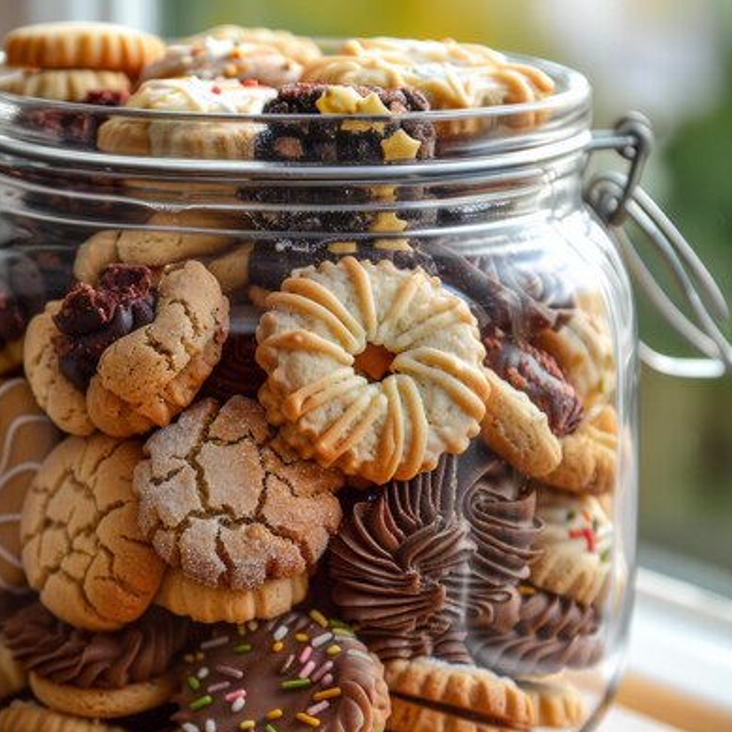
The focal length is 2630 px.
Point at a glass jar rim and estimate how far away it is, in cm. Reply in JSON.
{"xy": [467, 159], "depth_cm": 50.8}
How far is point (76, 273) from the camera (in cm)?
51.9
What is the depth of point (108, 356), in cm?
49.4
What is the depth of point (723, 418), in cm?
72.2
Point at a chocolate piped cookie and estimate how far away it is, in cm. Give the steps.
Position in the image: (96, 661)
Opposite edges: (12, 652), (172, 667)
Size in pixels = √((172 - 12)² + (667 - 652)²) = 161 px
Real size ≈ 3.1 cm
Depth = focal length × real size / size in pixels = 2630 × 3.1 / 161 = 50.6 cm
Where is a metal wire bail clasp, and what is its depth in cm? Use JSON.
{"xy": [680, 266], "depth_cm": 57.4}
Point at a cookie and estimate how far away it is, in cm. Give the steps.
Position in the image: (443, 85)
Opposite edges: (309, 64), (546, 96)
Size in pixels = √((546 - 309)² + (96 - 64)²) = 239 px
Real size ≈ 4.8 cm
Depth = focal length × real size / size in pixels = 2630 × 4.8 / 239 = 52.8 cm
